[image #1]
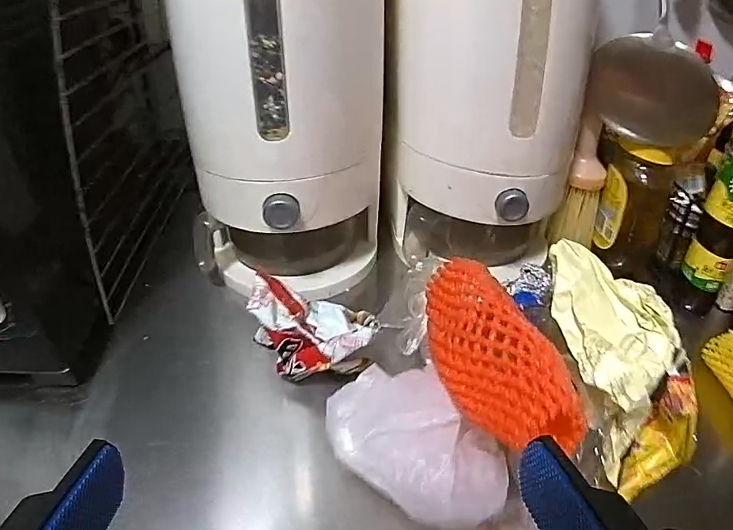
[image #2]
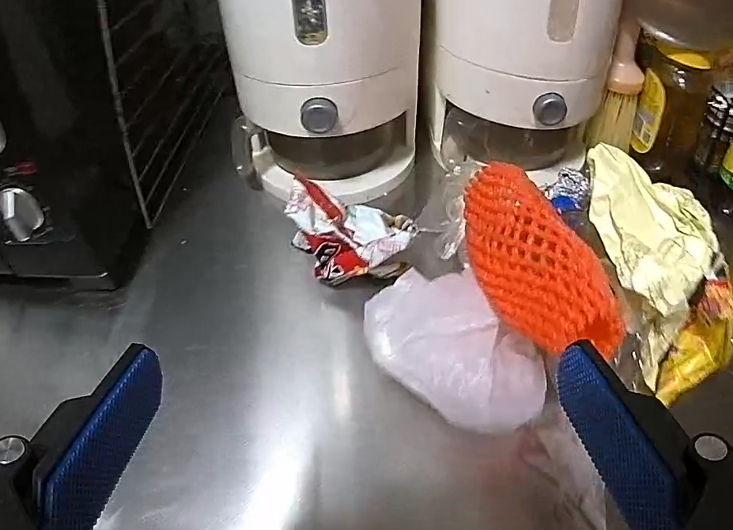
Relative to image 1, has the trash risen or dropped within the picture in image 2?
risen

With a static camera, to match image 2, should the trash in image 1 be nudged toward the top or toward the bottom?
toward the top

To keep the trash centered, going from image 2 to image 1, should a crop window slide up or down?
down

